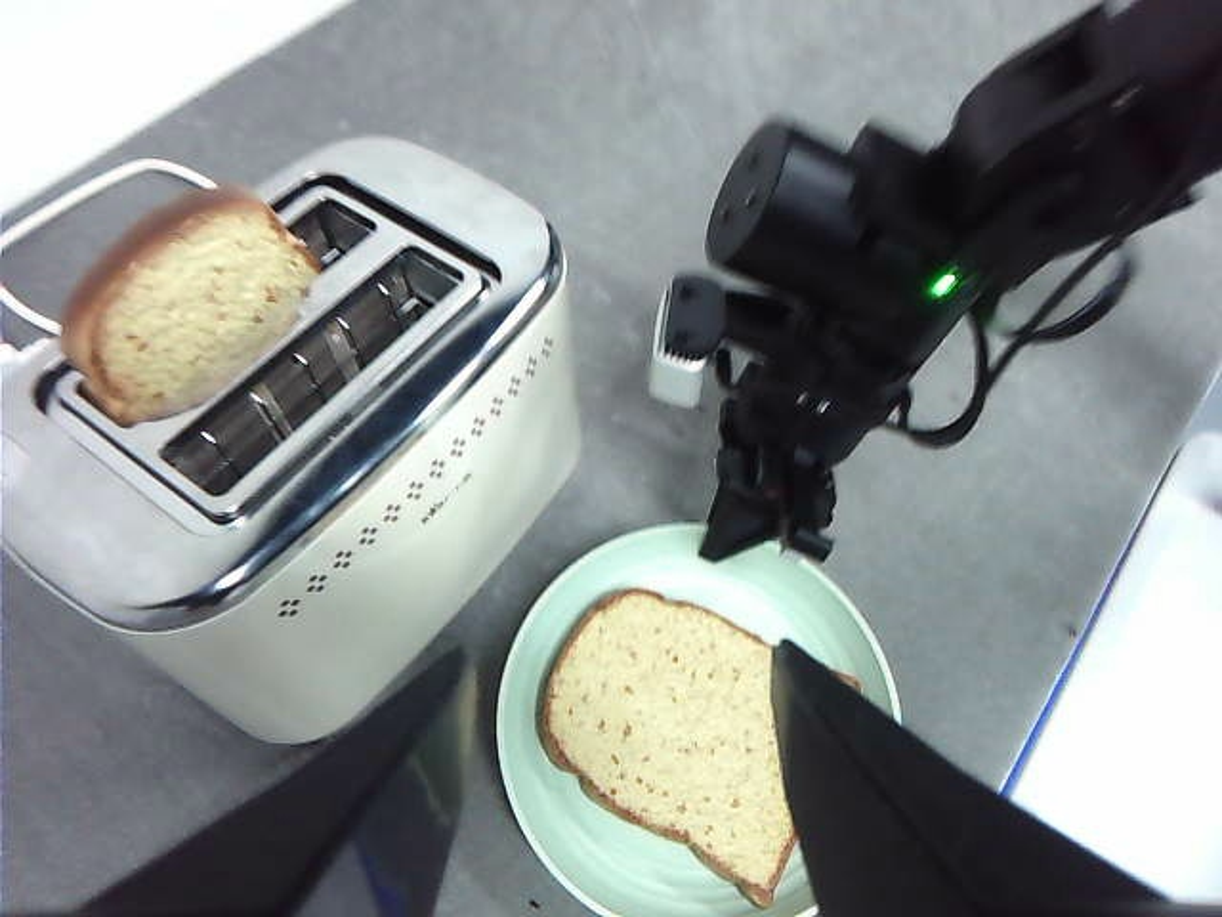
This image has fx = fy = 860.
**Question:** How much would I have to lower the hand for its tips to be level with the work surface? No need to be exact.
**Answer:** 0.35 meters

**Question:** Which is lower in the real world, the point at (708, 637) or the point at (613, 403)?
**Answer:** the point at (613, 403)

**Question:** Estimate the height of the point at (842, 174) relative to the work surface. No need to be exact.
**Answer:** 0.26 meters

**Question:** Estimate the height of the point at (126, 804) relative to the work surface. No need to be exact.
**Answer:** 0.00 meters

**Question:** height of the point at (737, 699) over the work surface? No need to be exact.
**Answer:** 0.03 meters

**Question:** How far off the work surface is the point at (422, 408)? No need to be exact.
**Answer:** 0.18 meters

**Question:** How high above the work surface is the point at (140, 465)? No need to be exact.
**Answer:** 0.18 meters

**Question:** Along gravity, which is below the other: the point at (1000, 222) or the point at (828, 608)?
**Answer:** the point at (828, 608)

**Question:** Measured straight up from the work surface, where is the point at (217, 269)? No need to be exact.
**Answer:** 0.21 meters

